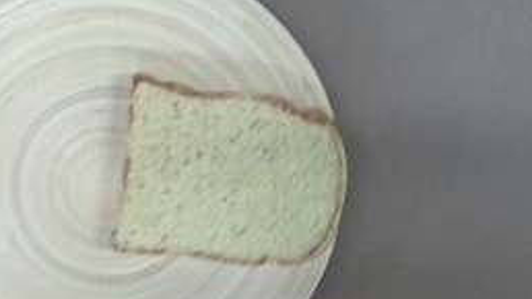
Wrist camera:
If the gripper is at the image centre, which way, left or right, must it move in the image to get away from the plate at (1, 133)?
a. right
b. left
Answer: a
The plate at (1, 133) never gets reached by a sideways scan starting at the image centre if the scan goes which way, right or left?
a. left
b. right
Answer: b
